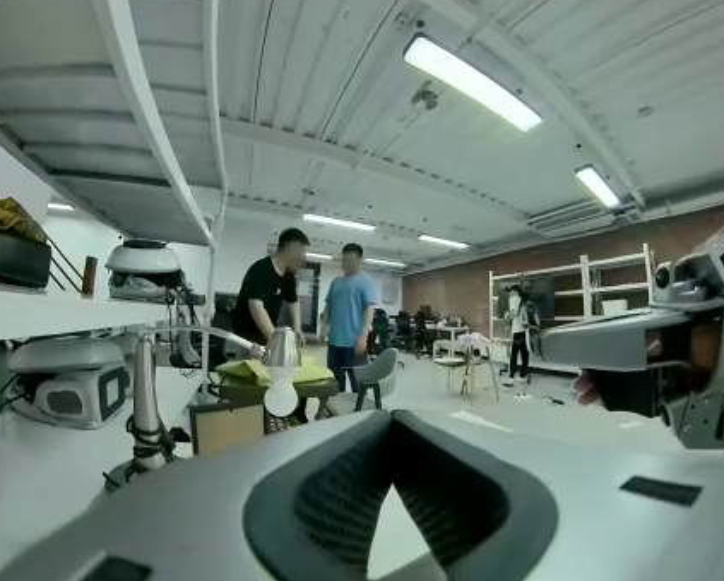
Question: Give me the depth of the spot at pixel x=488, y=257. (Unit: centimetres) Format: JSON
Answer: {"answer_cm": 508}

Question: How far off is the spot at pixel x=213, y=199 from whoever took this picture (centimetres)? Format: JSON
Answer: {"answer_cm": 384}

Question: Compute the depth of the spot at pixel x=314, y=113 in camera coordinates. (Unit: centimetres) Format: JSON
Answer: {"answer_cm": 221}

